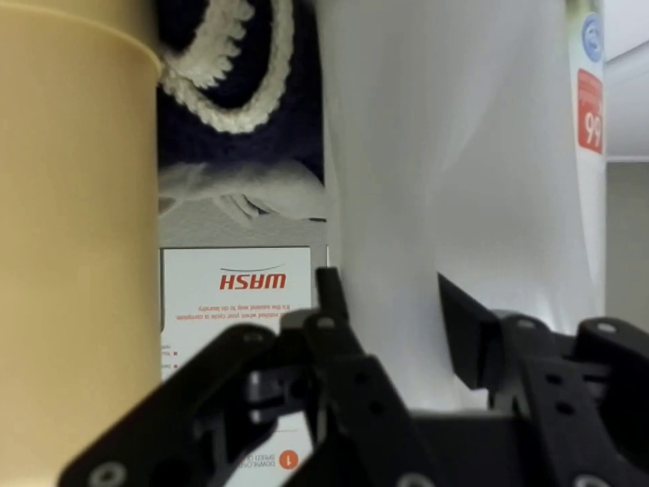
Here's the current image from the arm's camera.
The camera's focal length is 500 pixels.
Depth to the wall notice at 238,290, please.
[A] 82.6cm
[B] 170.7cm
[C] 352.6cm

A

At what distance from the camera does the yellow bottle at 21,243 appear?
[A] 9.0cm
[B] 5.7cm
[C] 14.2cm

C

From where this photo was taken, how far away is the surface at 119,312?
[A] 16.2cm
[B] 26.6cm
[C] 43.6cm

A

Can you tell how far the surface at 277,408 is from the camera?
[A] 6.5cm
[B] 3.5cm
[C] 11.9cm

C

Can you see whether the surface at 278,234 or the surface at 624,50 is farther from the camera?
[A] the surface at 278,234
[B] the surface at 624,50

A

